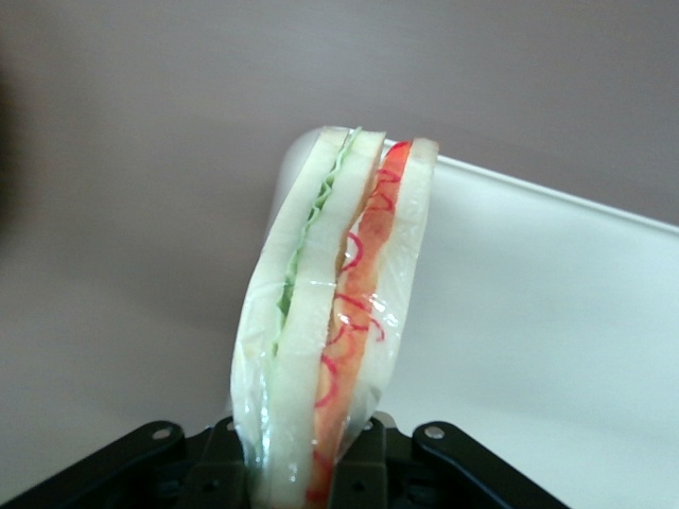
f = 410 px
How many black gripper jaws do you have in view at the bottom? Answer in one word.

Two

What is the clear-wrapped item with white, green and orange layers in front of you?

It is a sandwich wrapped in clear plastic.

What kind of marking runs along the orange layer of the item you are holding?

Thin, squiggly red lines

I need the actual distance from point (210,248) to the clamped sandwich near (329,318), not the on-screen one. In m, please.

The distance is about 0.215 m.

